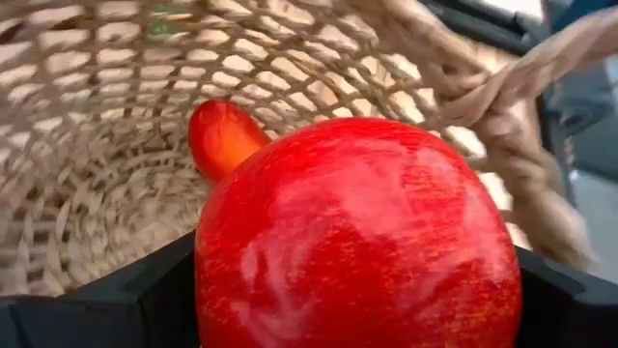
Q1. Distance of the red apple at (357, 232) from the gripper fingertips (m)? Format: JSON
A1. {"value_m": 0.049}

